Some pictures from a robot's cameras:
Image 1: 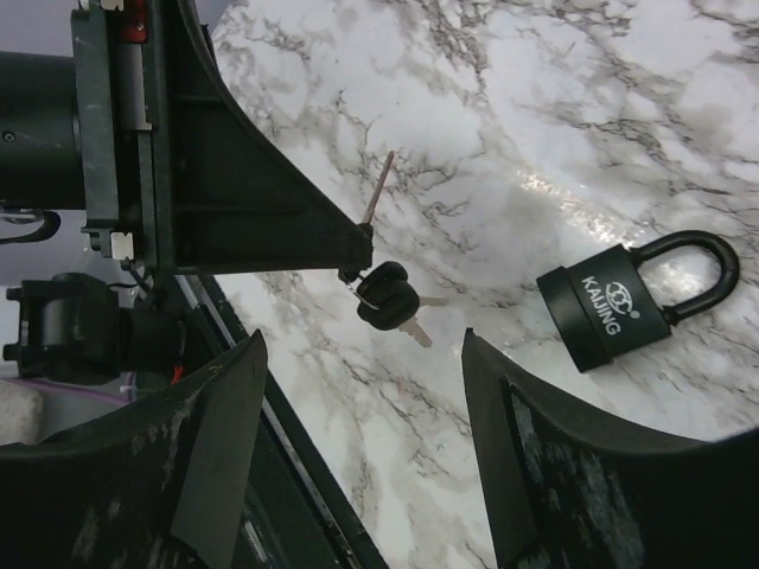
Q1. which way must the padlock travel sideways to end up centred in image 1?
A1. Left

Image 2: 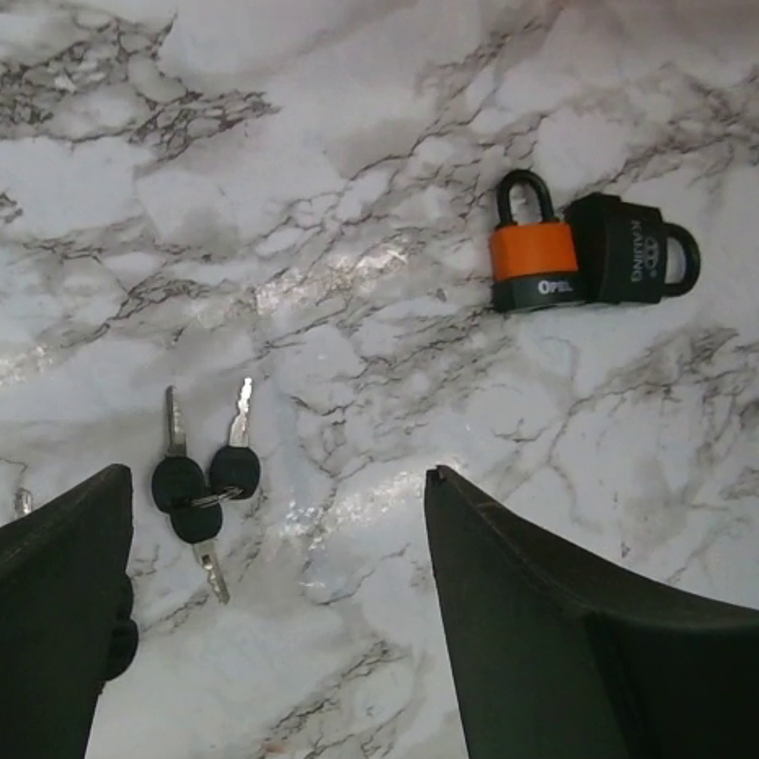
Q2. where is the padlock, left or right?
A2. Right

